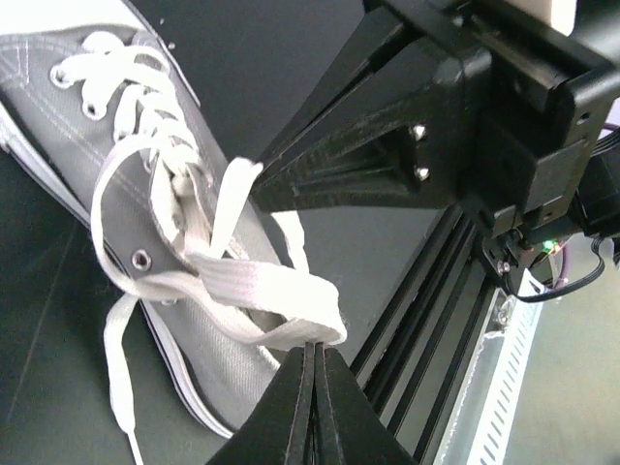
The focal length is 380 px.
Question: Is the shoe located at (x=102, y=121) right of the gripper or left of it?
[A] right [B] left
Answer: [B]

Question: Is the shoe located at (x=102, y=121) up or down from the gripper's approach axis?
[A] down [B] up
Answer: [B]

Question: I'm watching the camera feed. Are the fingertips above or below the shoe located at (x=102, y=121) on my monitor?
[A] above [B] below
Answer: [B]

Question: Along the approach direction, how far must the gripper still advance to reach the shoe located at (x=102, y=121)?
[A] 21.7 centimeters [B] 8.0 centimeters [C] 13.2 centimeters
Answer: [B]

